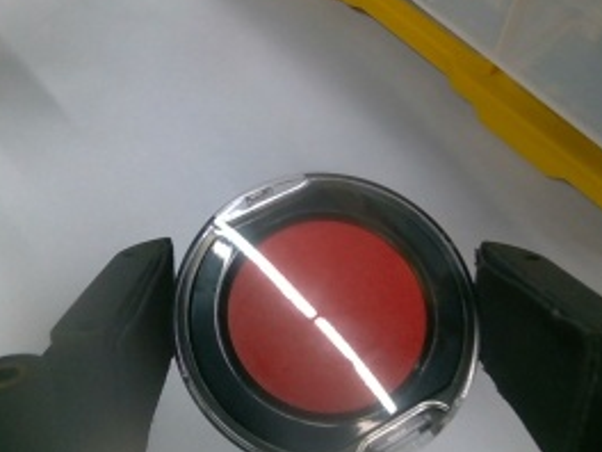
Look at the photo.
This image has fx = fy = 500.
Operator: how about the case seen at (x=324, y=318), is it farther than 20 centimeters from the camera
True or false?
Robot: false
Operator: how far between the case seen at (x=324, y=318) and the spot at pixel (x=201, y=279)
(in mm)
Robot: 22 millimeters
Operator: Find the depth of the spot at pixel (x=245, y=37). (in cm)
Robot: 33.3 centimeters
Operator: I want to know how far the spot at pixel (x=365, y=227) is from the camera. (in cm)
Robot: 8.9 centimeters
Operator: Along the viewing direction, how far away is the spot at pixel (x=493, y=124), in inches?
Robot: 11.0 inches
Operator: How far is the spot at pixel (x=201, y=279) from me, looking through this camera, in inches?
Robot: 3.4 inches
